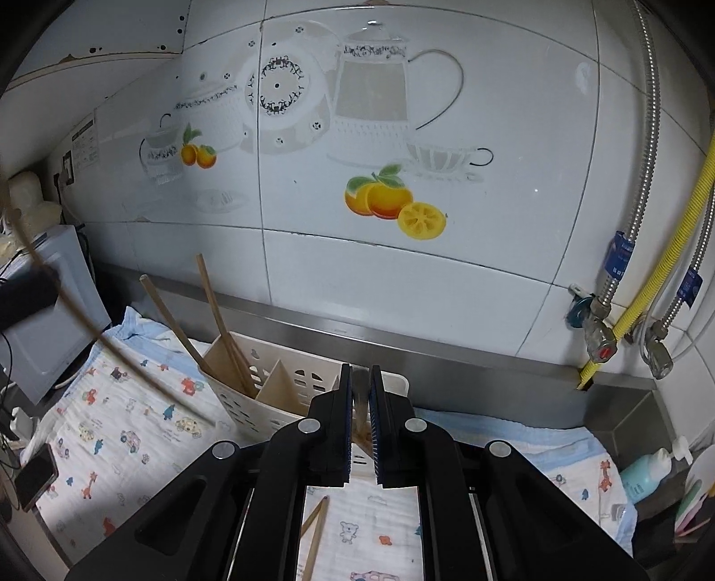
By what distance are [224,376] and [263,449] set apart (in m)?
0.228

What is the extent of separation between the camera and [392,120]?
0.201m

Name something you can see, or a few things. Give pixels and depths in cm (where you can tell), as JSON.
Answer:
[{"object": "white appliance", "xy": [49, 322]}, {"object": "cream utensil holder", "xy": [286, 384], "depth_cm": 28.4}, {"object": "phone", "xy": [35, 473]}, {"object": "patterned baby cloth", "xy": [116, 429]}, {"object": "bottle", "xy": [647, 473]}]

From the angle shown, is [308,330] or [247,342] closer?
[247,342]

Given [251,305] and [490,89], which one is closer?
[490,89]

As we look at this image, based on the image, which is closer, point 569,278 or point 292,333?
point 569,278

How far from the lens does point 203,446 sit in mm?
290

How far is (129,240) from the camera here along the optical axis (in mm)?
382

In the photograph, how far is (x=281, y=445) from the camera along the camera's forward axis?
2.60 inches

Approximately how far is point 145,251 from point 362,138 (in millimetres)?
424

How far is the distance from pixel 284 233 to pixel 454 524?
0.302m

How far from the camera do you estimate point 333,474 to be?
6.2cm

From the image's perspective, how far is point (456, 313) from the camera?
297 mm

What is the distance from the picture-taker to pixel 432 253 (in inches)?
10.46

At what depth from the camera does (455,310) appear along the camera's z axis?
0.295 metres

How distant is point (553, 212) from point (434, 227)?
123 millimetres

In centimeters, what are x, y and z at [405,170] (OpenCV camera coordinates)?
(4.4, -12.1, 22.6)

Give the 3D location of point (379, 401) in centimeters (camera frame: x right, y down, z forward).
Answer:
(0.8, 3.4, 9.3)
